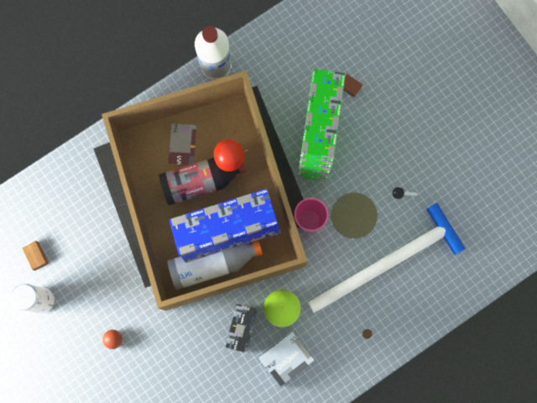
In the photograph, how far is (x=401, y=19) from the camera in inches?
74.56

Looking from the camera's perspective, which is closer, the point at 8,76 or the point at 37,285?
the point at 37,285

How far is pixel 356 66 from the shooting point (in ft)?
6.16

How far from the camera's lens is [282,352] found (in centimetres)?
175.1

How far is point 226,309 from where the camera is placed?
1794 millimetres

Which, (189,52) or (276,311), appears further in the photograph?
(189,52)

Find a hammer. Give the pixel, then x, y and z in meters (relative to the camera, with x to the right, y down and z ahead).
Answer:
(394,259), at (0.256, 0.117, 1.783)

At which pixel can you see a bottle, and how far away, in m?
(213, 53), 1.731 m

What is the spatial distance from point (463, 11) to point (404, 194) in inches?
16.73

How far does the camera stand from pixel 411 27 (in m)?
1.89

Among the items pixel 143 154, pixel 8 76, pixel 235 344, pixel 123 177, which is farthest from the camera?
pixel 8 76

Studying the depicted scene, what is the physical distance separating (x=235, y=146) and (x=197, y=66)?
24.7cm

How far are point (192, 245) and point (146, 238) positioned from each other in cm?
12.3

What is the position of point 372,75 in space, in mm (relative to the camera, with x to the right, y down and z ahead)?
(221, -269, 1874)

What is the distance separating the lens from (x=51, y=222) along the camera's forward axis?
1.83m

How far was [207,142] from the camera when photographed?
6.065ft

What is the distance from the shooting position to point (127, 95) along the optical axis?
9.328ft

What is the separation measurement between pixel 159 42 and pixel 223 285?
4.588 ft

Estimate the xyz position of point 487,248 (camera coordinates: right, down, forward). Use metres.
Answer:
(0.452, 0.098, 1.811)
